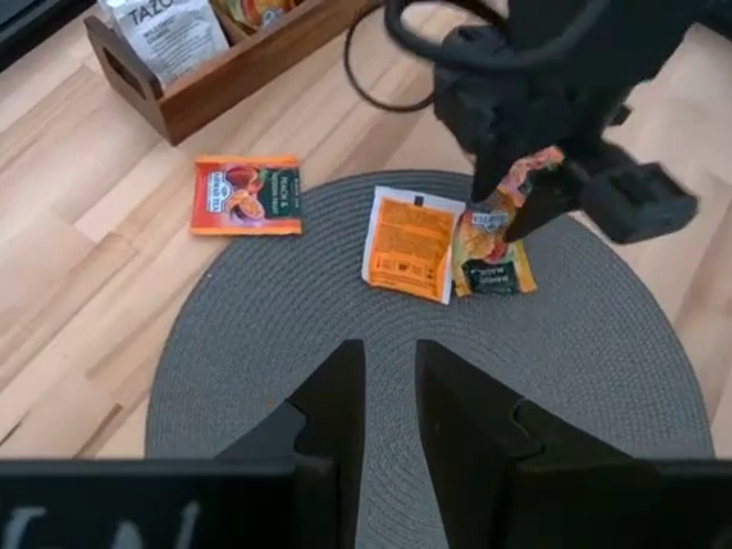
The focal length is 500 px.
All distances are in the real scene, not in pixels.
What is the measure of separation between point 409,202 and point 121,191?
0.681 ft

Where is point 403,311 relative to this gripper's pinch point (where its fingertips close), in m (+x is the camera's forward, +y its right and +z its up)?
(0.231, 0.019, -0.006)

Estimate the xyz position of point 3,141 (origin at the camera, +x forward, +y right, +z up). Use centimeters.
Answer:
(34.3, -26.1, 9.6)

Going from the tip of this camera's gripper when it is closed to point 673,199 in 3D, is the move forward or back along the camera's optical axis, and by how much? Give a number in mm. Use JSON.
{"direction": "forward", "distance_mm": 133}

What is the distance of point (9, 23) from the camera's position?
0.362 m

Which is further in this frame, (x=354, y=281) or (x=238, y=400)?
(x=354, y=281)

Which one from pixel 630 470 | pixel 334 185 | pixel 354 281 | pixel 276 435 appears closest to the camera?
pixel 630 470

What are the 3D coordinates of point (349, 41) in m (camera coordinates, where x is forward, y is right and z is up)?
(0.422, -0.014, 0.199)

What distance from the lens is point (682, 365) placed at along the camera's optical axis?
0.360 m

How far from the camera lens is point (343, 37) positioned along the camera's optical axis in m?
0.425

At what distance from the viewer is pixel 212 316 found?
0.320 metres

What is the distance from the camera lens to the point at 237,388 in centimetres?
30.6

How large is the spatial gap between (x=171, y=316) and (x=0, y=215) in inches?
5.48

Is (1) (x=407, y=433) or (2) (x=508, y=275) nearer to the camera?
(1) (x=407, y=433)

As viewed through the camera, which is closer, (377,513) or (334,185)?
(377,513)

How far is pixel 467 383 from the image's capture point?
81 millimetres

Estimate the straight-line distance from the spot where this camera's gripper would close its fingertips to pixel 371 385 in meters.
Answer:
0.216

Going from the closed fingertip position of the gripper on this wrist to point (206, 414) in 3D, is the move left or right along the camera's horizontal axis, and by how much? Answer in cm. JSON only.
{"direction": "left", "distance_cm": 10.4}

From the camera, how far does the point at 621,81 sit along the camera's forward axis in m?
0.245

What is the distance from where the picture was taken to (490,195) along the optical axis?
37.8 cm

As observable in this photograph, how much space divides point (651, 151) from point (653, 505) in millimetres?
471

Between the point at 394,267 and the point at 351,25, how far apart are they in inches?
8.95

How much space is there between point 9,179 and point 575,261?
1.355 feet

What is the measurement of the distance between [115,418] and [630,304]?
362 mm

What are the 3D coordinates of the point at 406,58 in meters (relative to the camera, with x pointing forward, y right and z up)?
(0.427, 0.034, 0.186)

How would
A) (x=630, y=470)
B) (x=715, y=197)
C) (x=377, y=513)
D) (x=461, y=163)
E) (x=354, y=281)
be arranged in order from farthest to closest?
(x=715, y=197)
(x=461, y=163)
(x=354, y=281)
(x=377, y=513)
(x=630, y=470)

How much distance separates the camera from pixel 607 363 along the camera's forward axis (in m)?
0.351
